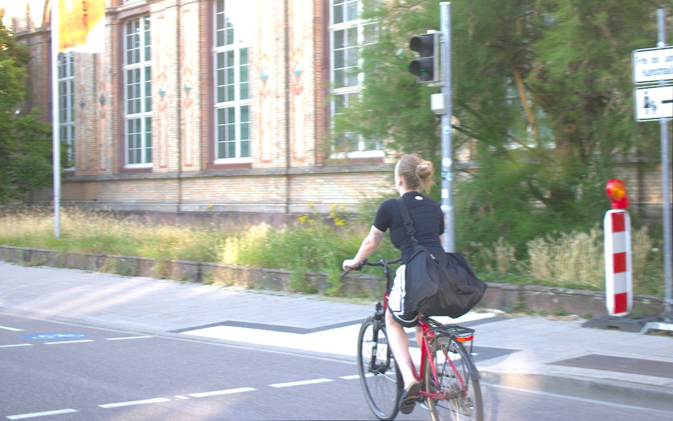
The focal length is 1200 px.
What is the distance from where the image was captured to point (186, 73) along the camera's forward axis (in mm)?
30952

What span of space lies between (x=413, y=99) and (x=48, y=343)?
5657 mm

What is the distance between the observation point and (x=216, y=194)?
98.3 feet

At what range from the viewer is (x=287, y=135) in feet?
89.4

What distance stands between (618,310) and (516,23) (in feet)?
17.8

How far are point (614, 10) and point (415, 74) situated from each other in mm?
2718

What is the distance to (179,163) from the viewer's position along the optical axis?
31.3 meters

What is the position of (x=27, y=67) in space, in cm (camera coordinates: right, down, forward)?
(-816, -367, 3196)

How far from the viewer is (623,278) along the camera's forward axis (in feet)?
38.7

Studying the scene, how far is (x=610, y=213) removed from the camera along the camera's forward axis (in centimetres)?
1415

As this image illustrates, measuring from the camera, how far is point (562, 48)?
548 inches

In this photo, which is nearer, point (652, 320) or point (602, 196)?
point (652, 320)

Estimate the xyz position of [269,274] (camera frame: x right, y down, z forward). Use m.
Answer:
(-0.95, 0.97, 17.40)

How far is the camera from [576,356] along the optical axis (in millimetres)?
10586

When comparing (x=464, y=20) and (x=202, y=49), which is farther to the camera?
(x=202, y=49)

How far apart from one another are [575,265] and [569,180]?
1.65m

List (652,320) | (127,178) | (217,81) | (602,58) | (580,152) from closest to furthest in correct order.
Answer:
1. (652,320)
2. (602,58)
3. (580,152)
4. (217,81)
5. (127,178)

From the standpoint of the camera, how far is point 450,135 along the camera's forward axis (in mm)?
15895

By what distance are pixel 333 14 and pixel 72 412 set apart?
18595 millimetres

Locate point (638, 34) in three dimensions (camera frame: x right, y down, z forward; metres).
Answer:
(3.54, -1.99, 14.00)

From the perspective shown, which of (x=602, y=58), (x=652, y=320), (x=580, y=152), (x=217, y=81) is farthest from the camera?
(x=217, y=81)

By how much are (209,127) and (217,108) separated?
527 mm
